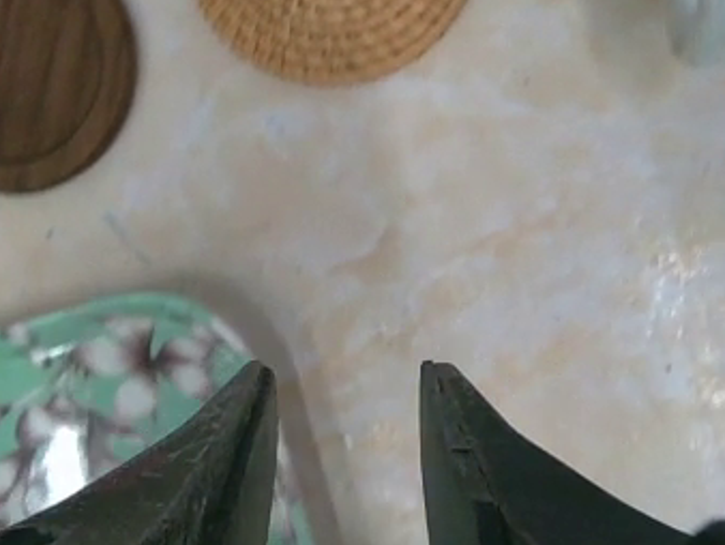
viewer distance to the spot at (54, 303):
0.299 m
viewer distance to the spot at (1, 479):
0.299 m
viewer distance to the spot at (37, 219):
0.299 m
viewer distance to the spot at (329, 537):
0.282 m
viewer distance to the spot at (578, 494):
0.087 m
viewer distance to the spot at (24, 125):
0.294 m
